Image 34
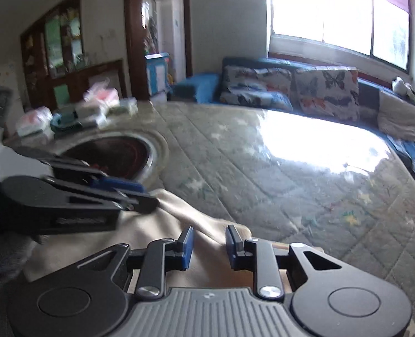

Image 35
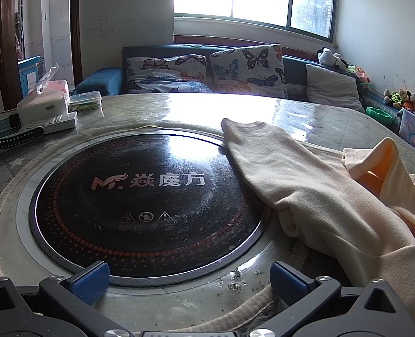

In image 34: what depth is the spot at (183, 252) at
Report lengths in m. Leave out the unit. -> 0.1
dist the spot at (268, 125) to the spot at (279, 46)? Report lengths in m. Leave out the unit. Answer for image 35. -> 1.9
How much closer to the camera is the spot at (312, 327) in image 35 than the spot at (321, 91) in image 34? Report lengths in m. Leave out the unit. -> 1.5
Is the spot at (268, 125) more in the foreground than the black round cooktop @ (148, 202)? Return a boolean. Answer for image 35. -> False
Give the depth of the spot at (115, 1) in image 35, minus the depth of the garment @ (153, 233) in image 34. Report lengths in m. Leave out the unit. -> 1.4
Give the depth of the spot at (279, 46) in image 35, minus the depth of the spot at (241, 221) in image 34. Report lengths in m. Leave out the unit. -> 1.7
